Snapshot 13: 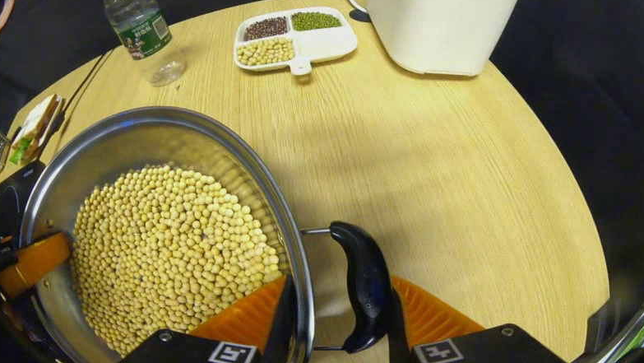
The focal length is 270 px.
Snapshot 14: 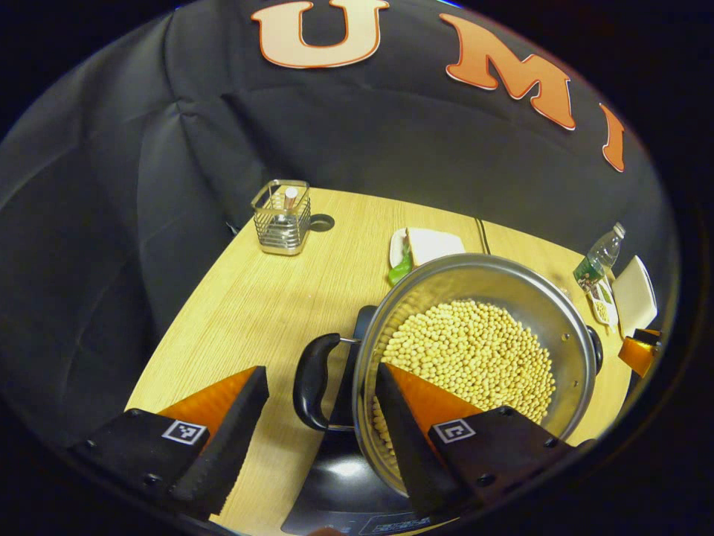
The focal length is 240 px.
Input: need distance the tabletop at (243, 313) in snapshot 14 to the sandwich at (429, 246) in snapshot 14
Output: Going straight from the tabletop at (243, 313) in snapshot 14 to the sandwich at (429, 246) in snapshot 14 covers 32.3 centimetres.
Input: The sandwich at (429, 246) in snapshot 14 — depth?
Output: The camera sees the sandwich at (429, 246) in snapshot 14 at a depth of 39.3 centimetres.
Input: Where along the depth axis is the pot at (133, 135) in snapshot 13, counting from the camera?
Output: From the lens, the pot at (133, 135) in snapshot 13 is about 17.6 centimetres away.
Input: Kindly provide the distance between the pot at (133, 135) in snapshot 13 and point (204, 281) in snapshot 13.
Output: The estimated distance from point (204, 281) in snapshot 13 to the pot at (133, 135) in snapshot 13 is 14.0 centimetres.
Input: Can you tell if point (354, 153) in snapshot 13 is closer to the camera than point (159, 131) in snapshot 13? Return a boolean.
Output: false
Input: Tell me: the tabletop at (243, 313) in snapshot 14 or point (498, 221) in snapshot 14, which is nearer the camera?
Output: Between the tabletop at (243, 313) in snapshot 14 and point (498, 221) in snapshot 14, the one closer to the camera is the tabletop at (243, 313) in snapshot 14.
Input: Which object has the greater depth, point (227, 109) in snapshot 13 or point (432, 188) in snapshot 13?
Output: Of the pair point (227, 109) in snapshot 13 and point (432, 188) in snapshot 13, the one farther out is point (227, 109) in snapshot 13.
